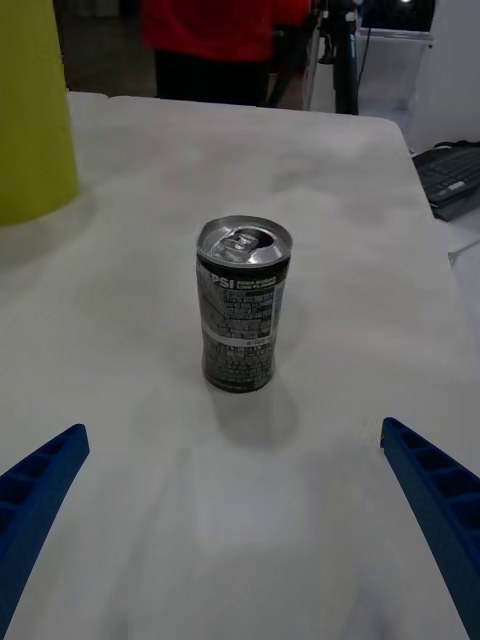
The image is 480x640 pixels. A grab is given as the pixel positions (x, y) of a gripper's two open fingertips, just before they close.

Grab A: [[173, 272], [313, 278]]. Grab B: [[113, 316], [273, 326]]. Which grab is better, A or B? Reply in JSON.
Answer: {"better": "A", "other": "slips"}

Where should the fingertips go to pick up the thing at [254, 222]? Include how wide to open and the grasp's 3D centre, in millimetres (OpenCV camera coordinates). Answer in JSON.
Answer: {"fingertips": [[180, 280], [305, 286]], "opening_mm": 73, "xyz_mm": [3, -22, 231]}

